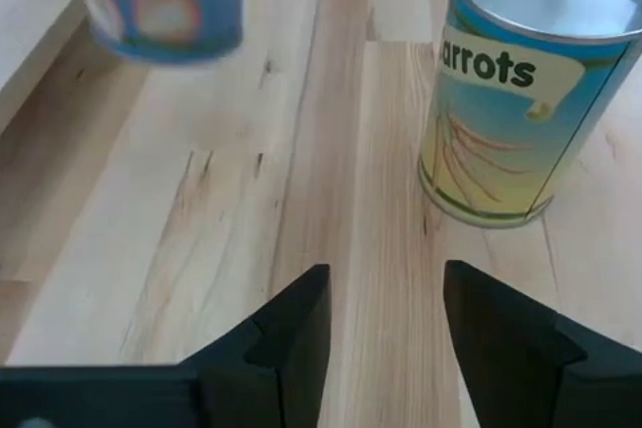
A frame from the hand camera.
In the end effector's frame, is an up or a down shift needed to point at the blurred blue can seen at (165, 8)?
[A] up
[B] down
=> A
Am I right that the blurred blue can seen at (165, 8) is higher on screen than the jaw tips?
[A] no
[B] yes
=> B
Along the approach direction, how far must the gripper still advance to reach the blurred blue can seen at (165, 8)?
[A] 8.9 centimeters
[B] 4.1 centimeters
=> A
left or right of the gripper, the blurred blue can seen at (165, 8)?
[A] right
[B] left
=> B
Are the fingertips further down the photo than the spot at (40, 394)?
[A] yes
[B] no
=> B
